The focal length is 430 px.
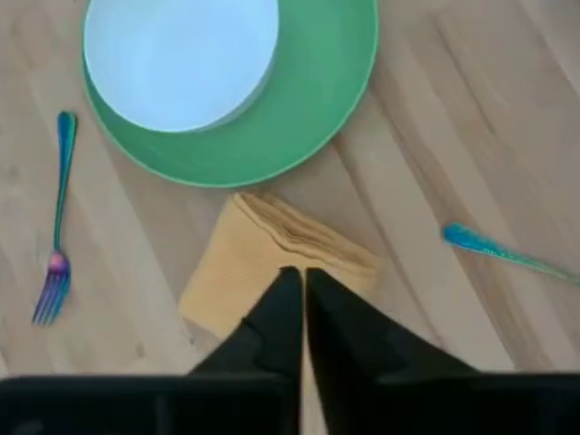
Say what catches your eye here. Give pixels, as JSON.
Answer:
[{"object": "napkin", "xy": [282, 258]}]

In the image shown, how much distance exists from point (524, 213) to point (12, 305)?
466 millimetres

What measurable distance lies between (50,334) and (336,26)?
381mm

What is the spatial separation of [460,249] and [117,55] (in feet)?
1.048

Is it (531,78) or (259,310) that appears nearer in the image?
(259,310)

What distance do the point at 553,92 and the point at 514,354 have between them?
211 mm

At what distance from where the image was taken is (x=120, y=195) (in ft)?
1.276

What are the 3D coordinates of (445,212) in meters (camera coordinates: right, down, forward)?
(0.126, -0.004, 0.355)

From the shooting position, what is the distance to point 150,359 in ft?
1.237

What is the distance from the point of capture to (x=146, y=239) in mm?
384

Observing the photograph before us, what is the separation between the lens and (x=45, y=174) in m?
0.398

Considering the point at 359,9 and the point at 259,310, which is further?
the point at 359,9

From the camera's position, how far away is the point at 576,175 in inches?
13.60

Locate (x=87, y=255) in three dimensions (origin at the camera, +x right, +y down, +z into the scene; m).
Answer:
(-0.191, 0.036, 0.389)

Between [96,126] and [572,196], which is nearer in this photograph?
[572,196]

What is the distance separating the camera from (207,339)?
0.372 metres

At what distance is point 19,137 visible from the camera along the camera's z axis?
40.4 cm

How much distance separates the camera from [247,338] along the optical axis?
0.223 feet
